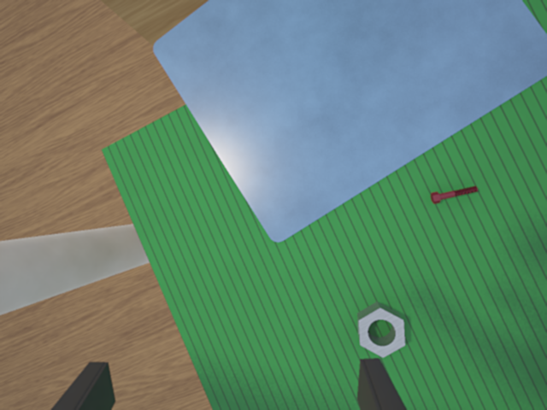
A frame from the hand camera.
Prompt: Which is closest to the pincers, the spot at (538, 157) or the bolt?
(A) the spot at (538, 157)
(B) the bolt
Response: (B) the bolt

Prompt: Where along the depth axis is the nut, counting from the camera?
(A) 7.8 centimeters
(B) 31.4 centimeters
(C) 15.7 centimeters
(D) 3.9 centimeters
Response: (B) 31.4 centimeters

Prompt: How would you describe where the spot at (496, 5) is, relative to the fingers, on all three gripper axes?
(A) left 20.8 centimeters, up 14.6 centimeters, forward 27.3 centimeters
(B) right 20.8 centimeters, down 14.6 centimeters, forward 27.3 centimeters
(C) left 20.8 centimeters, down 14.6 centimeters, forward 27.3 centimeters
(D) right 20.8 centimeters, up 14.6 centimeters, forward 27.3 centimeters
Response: (D) right 20.8 centimeters, up 14.6 centimeters, forward 27.3 centimeters

